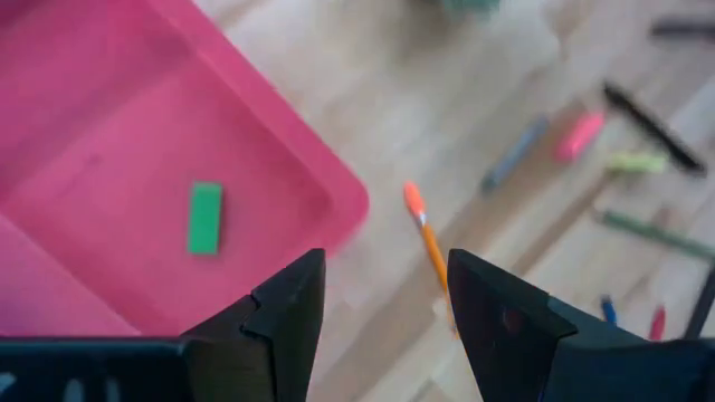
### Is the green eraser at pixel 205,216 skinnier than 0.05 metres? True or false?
True

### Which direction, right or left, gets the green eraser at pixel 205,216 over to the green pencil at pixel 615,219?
right

